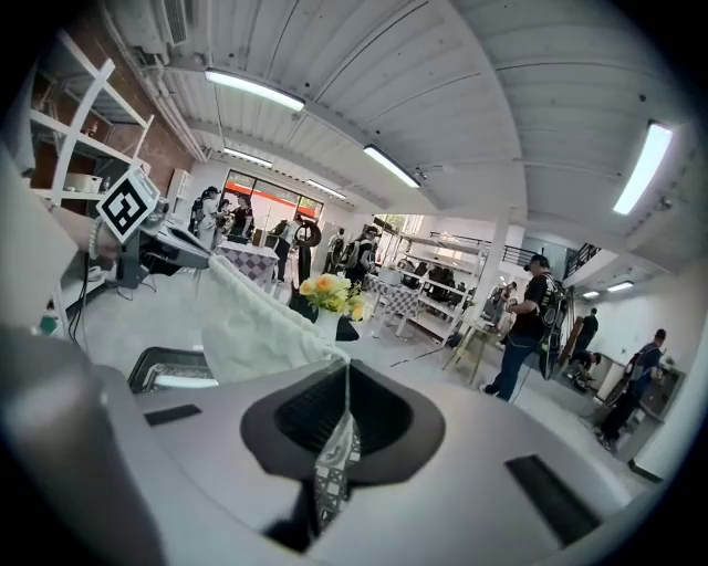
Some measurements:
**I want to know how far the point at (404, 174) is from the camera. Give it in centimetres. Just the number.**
230.5

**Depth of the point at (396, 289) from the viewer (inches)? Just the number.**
91.6

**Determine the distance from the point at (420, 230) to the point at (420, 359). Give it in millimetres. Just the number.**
4031

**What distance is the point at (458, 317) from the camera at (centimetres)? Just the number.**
254.1

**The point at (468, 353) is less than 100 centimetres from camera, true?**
no

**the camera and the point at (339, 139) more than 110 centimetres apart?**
yes

